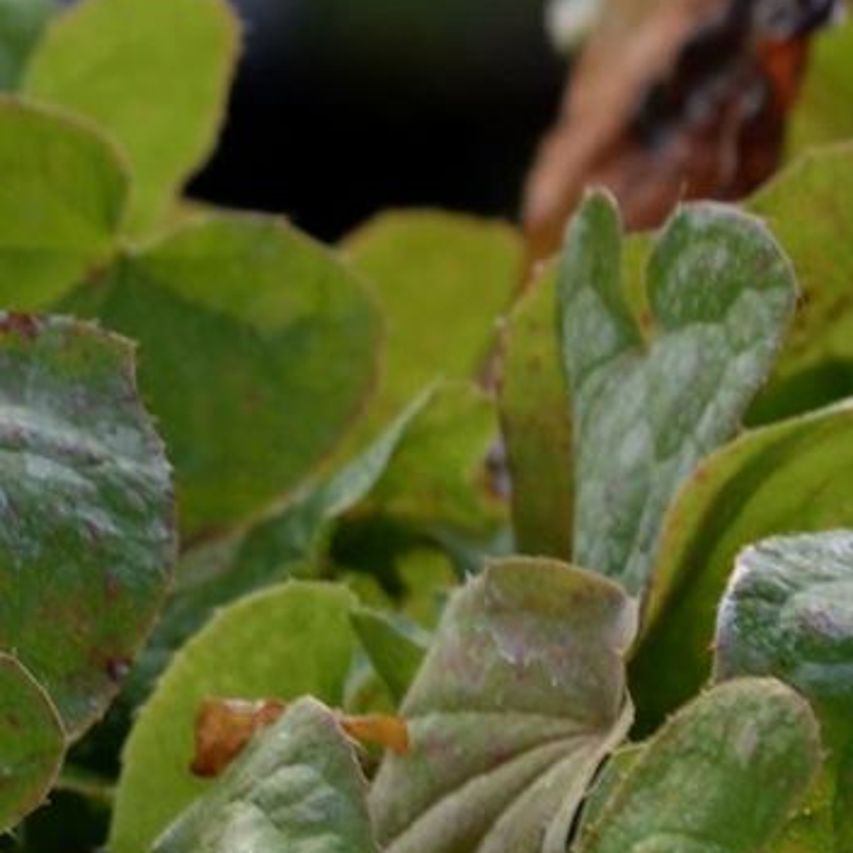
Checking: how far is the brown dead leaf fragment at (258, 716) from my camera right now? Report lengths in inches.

14.9in

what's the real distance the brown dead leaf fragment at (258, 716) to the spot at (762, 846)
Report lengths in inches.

2.4in

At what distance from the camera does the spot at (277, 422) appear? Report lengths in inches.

17.5in

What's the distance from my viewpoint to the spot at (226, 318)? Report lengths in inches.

17.8in

